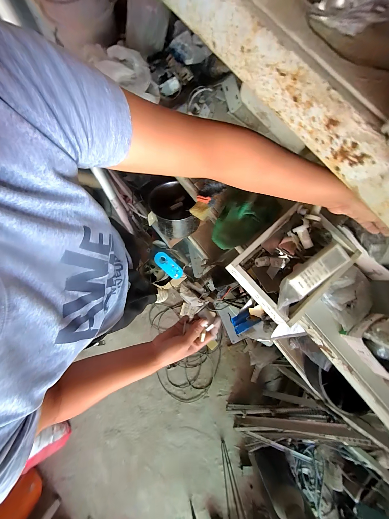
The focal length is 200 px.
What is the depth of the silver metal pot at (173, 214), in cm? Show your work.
Endpoints: (161, 184), (187, 237)
Real span ≈ 23.2 cm
Span in pixels = sqrt((187 - 161)^2 + (237 - 184)^2) = 59 px
Depth = focal length * real span / span in pixels = 200 * 23.2 / 59 = 78.6 cm
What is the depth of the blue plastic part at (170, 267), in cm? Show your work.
Endpoints: (156, 253), (181, 277)
Real span ≈ 19.8 cm
Span in pixels = sqrt((181 - 156)^2 + (277 - 253)^2) = 35 px
Depth = focal length * real span / span in pixels = 200 * 19.8 / 35 = 113.1 cm
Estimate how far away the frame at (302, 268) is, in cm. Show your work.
Endpoints: (251, 298), (335, 217)
Real span ≈ 26.1 cm
Span in pixels = sqrt((335 - 251)^2 + (298 - 217)^2) = 117 px
Depth = focal length * real span / span in pixels = 200 * 26.1 / 117 = 44.6 cm
